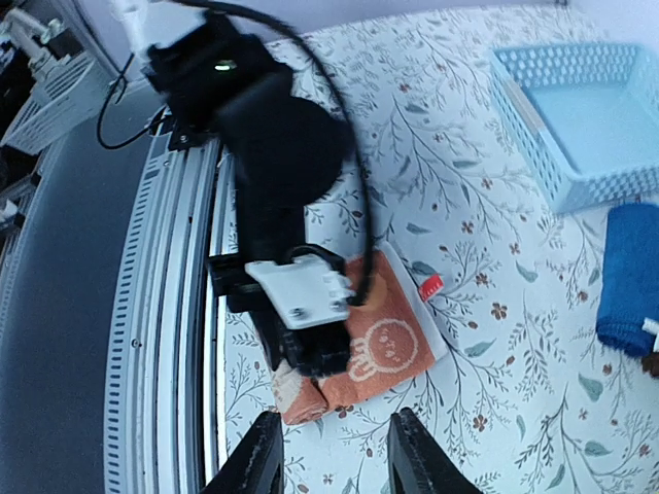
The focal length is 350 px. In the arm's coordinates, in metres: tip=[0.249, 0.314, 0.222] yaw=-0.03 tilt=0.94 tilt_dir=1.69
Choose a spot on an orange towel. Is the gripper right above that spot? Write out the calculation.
Orange towel: pixel (399, 344)
Spot straight below the gripper: (386, 414)
Gap right in the picture ≈ 0.015 m
Gap up in the picture ≈ 0.061 m
Picture right, in the arm's axes = (cos(yaw), sin(yaw)) = (cos(-0.03), sin(-0.03)) = (1.000, -0.030)
Picture up, in the arm's axes = (-sin(yaw), cos(yaw)) = (0.030, 1.000)
Move = gap right × picture right + gap up × picture up = 0.015 × (1.000, -0.030) + 0.061 × (0.030, 1.000) = (0.017, 0.061) m
Goal = tip + move = (0.249, 0.314) + (0.017, 0.061) = (0.266, 0.375) m
Distance to move = √(0.017² + 0.061²) = 0.063 m
Lined up (within 0.02 m)? 0.063 ≥ 0.02, so no
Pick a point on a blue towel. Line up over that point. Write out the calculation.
Blue towel: pixel (630, 273)
Spot straight below the gripper: (386, 414)
Gap right in the picture ≈ 0.240 m
Gap up in the picture ≈ 0.083 m
Picture right, in the arm's axes = (cos(yaw), sin(yaw)) = (cos(-0.03), sin(-0.03)) = (1.000, -0.030)
Picture up, in the arm's axes = (-sin(yaw), cos(yaw)) = (0.030, 1.000)
Move = gap right × picture right + gap up × picture up = 0.240 × (1.000, -0.030) + 0.083 × (0.030, 1.000) = (0.242, 0.076) m
Goal = tip + move = (0.249, 0.314) + (0.242, 0.076) = (0.491, 0.390) m
Distance to move = √(0.242² + 0.076²) = 0.254 m
Lined up before the move (within 0.02 m)? 0.254 ≥ 0.02, so no
